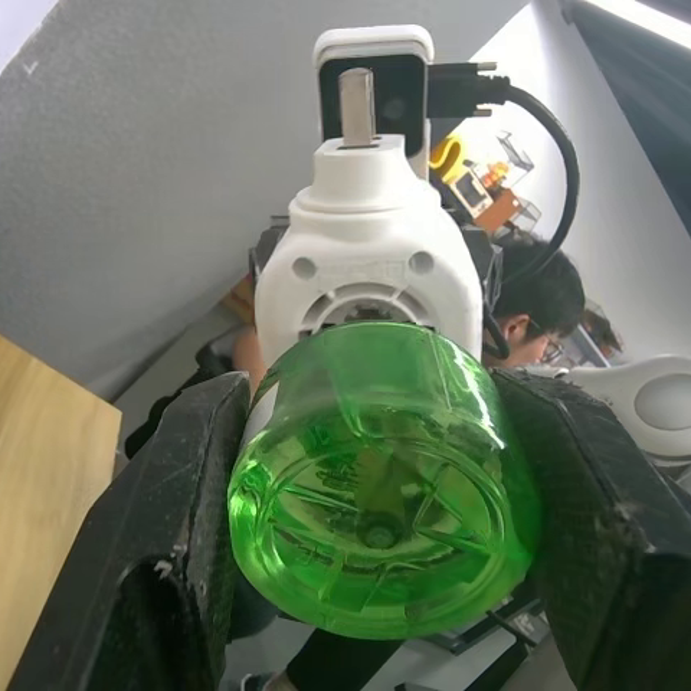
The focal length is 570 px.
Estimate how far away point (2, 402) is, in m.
0.462
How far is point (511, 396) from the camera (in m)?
0.089
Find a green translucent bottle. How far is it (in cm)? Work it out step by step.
Pixel: (383, 500)
Endpoints: (384, 323), (384, 638)
Apparent span = 638 - 323 = 315 px
Actual span ~ 4.8 cm
Distance = focal length * actual span / apparent span = 570 * 4.8 / 315 = 8.7 cm
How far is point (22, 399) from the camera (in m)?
0.482
